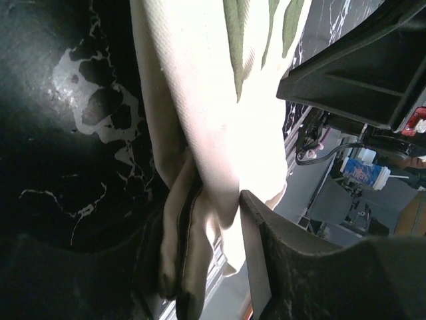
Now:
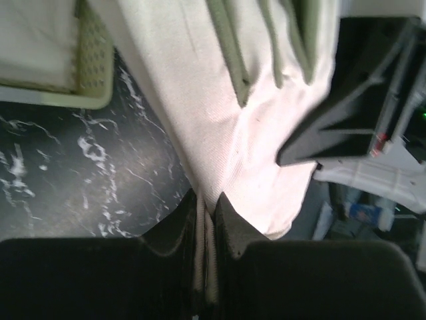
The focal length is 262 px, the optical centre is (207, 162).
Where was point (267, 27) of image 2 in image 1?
out of view
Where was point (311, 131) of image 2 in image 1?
moved
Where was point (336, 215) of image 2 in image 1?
[331, 170]
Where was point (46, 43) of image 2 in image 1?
out of view
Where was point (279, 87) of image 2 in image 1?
moved
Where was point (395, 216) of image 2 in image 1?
[389, 176]
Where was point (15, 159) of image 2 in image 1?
out of view
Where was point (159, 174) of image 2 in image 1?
hidden
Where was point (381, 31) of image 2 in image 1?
out of view
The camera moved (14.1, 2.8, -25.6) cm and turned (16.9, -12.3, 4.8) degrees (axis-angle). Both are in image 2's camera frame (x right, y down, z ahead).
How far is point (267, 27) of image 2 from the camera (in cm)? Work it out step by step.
In image 1: out of view, so can't triangulate
Depth by eye ≈ 12.0 cm
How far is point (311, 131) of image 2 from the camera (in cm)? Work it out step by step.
In image 1: it moved, so can't triangulate
Depth by eye ≈ 18.3 cm
